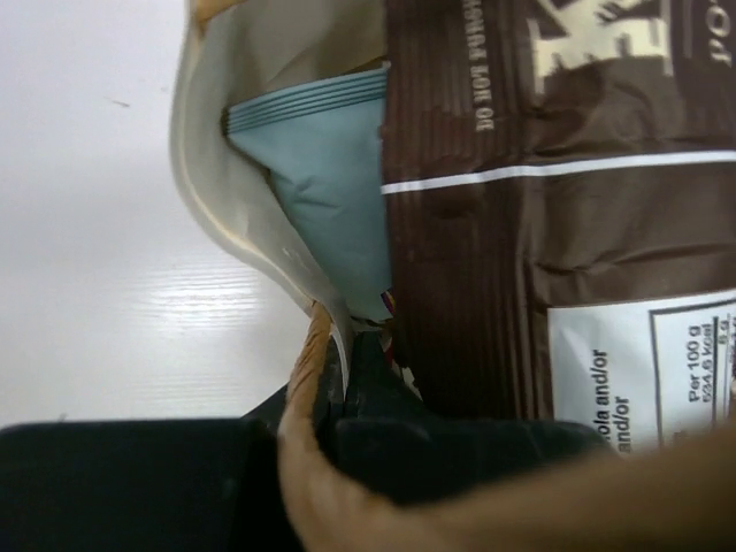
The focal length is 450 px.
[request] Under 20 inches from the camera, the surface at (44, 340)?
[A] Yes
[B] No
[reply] [A]
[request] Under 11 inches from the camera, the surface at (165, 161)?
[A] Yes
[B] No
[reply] [B]
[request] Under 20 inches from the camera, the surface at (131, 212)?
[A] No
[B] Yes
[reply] [B]
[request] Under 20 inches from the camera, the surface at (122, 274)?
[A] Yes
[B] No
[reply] [A]
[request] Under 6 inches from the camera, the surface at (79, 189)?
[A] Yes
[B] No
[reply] [B]
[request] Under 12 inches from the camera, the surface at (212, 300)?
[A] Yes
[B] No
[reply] [B]
